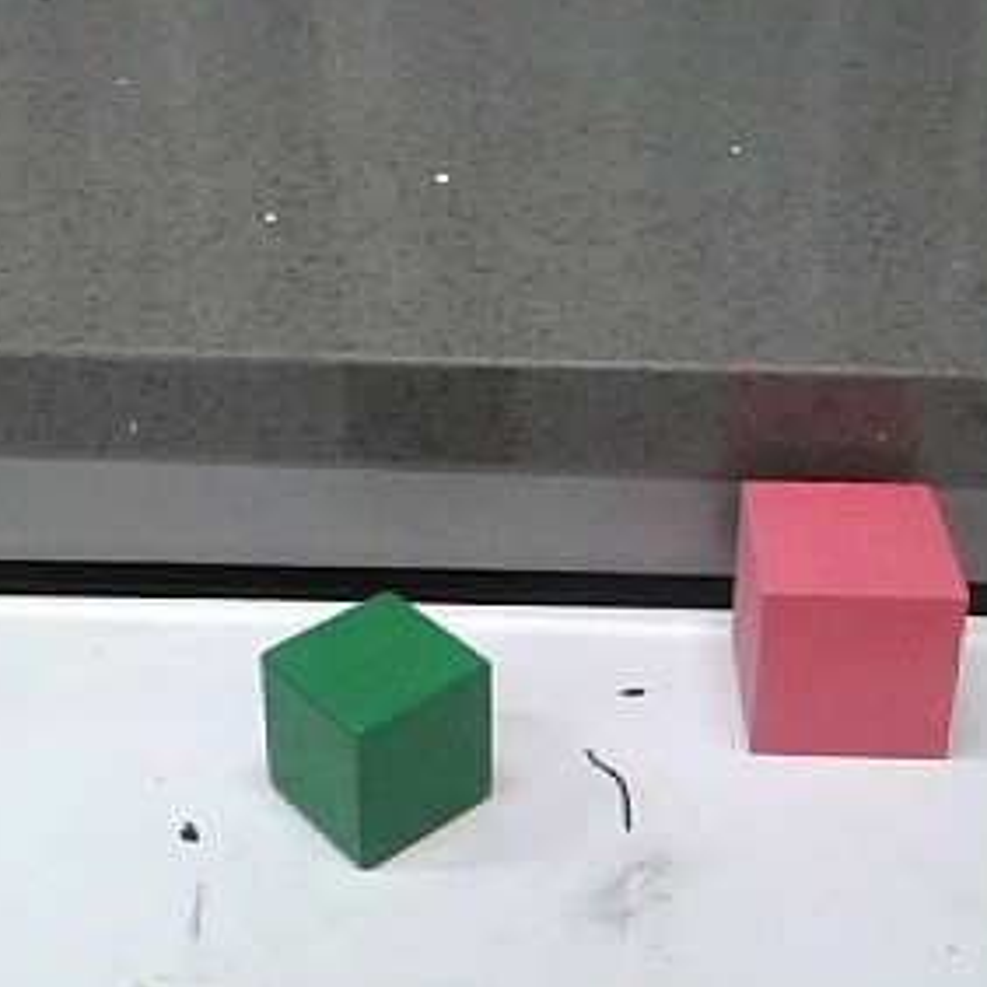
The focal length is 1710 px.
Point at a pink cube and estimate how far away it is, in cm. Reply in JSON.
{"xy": [845, 586], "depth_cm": 49.5}
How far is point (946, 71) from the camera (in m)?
0.791
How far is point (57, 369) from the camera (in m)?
0.557
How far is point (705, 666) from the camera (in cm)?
55.9
